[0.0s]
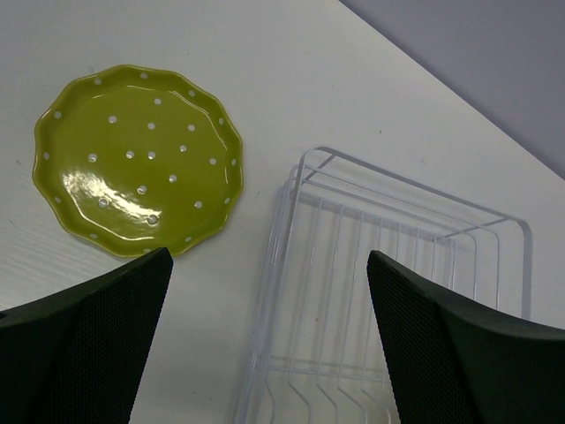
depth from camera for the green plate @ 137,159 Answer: 13.7 inches or so.
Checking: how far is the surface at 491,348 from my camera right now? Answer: Its depth is about 2.4 inches.
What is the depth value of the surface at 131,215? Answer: Roughly 13.3 inches.
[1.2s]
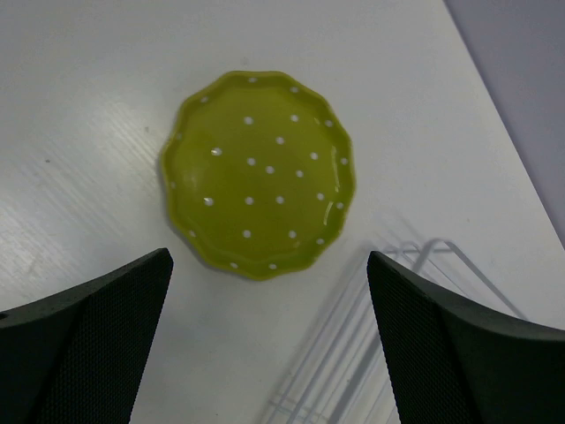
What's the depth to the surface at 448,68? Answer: 17.6 inches from the camera.
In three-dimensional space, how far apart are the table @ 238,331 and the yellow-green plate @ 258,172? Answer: Close to 6.1 inches.
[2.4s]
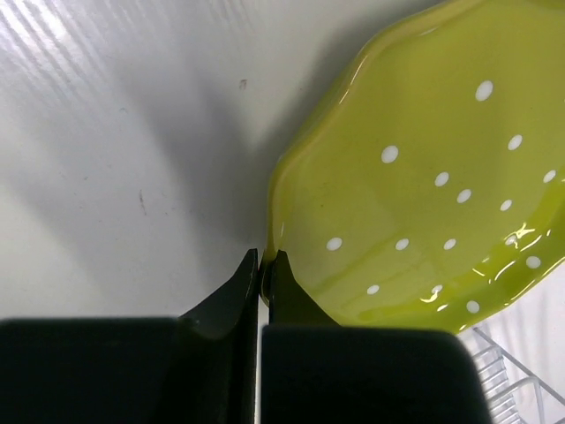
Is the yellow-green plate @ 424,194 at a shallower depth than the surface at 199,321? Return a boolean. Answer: False
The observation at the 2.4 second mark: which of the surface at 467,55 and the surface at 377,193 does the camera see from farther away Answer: Probably the surface at 377,193.
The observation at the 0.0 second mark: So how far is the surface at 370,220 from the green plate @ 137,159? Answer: Roughly 11.4 inches in a straight line.
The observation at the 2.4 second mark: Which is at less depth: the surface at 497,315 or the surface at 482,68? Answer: It looks like the surface at 482,68 is nearer.
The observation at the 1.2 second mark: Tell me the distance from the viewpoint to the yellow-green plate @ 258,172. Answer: 13.1 inches or so.
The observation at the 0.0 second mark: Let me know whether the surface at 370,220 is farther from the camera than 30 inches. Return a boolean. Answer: False
